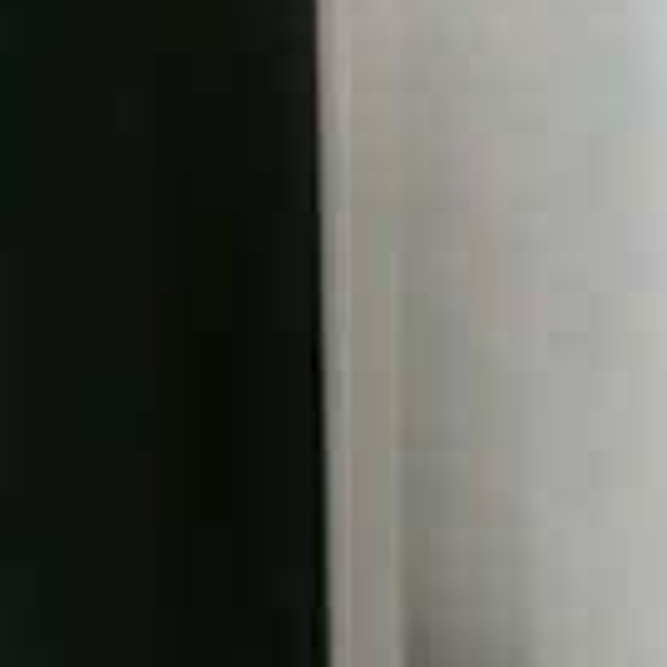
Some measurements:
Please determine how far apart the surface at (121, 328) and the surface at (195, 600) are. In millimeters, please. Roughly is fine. 22 mm
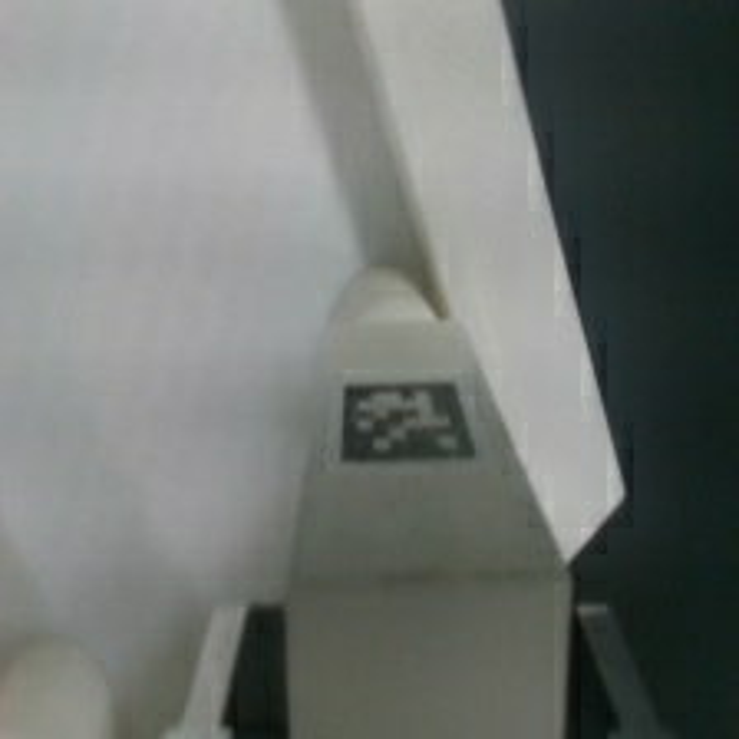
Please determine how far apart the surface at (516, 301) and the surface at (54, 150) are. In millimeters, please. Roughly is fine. 119 mm
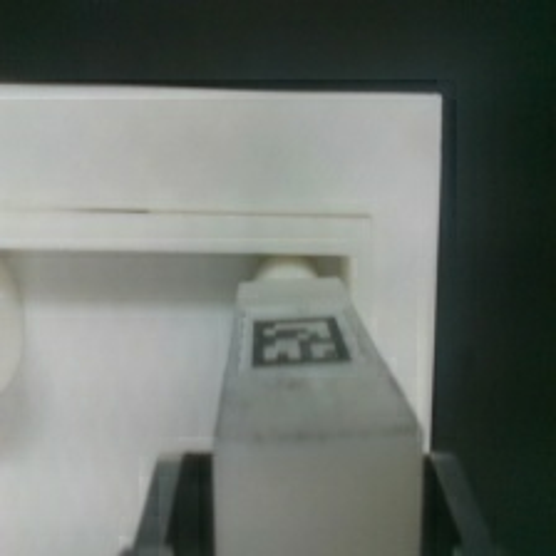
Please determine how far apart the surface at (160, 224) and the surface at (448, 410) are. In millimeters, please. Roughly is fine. 113 mm
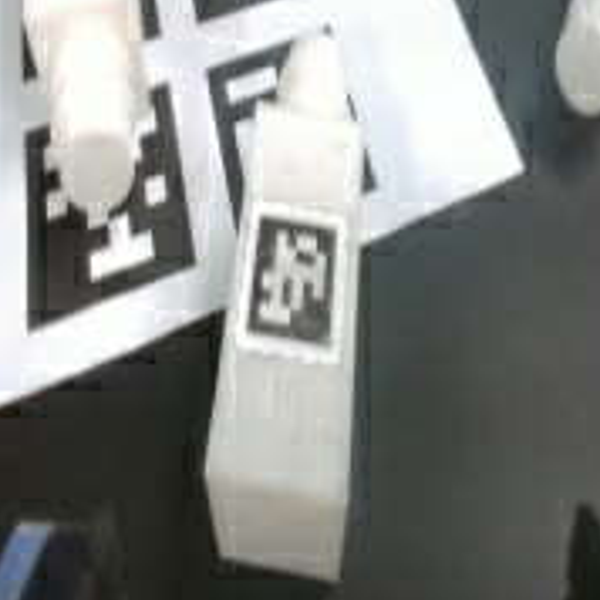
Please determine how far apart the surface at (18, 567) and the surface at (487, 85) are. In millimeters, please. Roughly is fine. 170 mm
